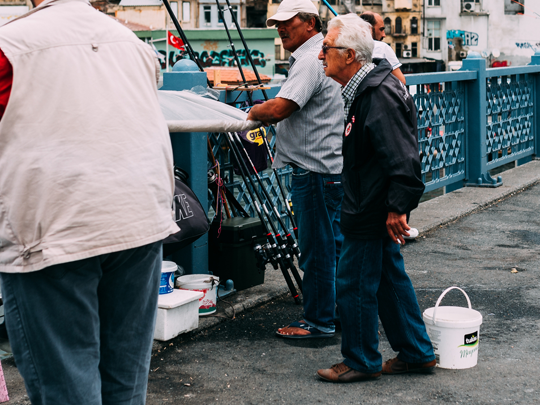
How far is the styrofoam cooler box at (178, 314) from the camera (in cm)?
546.1
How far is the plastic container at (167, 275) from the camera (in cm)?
569.9
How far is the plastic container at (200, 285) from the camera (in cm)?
591.8
